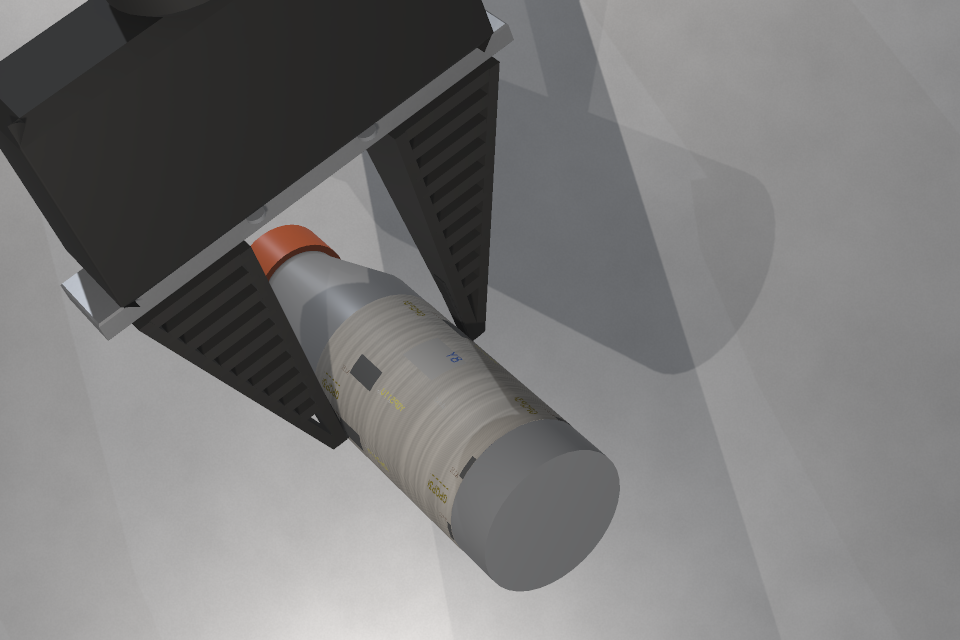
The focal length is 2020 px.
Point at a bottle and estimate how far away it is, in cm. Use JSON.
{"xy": [443, 416], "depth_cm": 51.9}
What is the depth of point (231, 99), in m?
0.46
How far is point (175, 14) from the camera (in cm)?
43.6
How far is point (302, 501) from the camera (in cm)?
76.8
